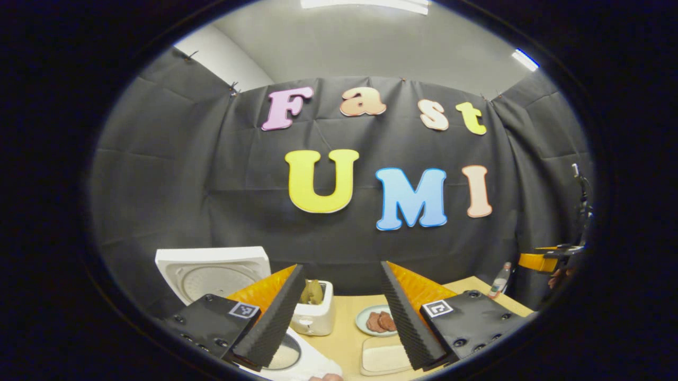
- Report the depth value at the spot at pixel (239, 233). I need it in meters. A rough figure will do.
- It's roughly 0.81 m from the lens.
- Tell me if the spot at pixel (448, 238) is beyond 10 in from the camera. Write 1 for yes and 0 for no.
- 1
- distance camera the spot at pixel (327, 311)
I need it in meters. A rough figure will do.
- It's about 0.40 m away.
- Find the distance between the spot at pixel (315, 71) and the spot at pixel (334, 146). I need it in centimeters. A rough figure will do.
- Roughly 244 cm.
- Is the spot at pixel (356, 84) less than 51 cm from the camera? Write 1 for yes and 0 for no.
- 0
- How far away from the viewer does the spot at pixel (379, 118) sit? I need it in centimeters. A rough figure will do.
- Roughly 84 cm.
